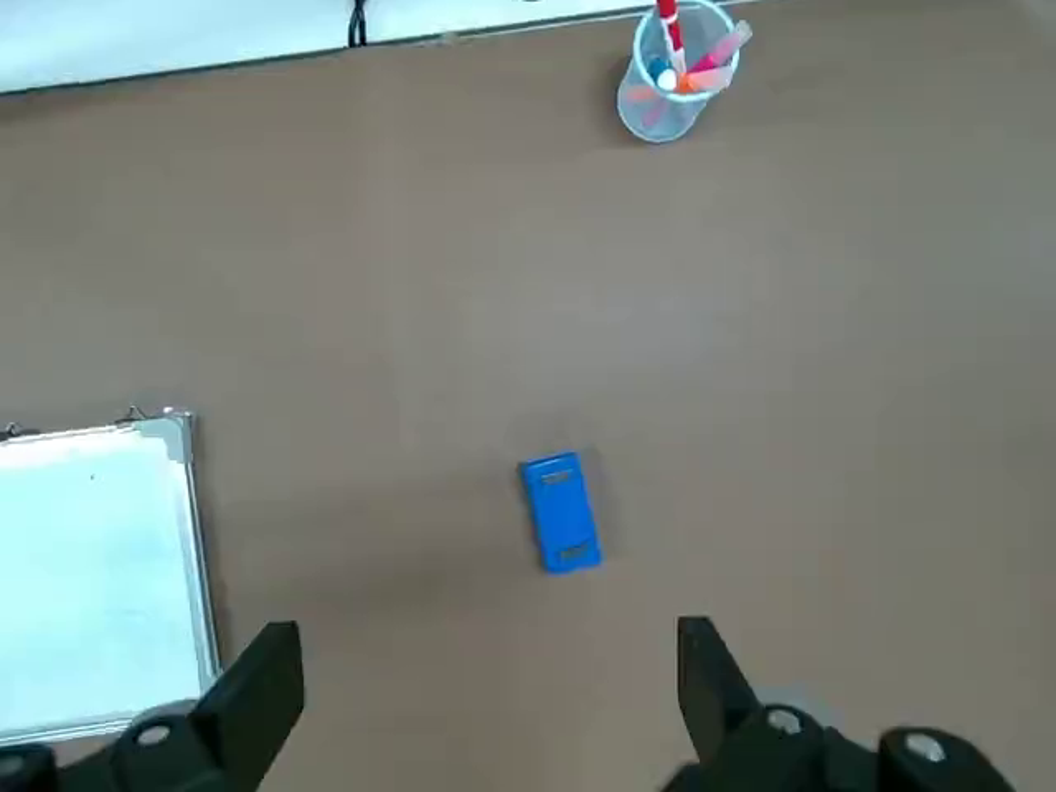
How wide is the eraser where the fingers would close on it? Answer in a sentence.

I'd estimate 0.057 m.

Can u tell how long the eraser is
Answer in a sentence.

I make the eraser about 0.110 m.

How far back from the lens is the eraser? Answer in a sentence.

I'd estimate 0.598 m.

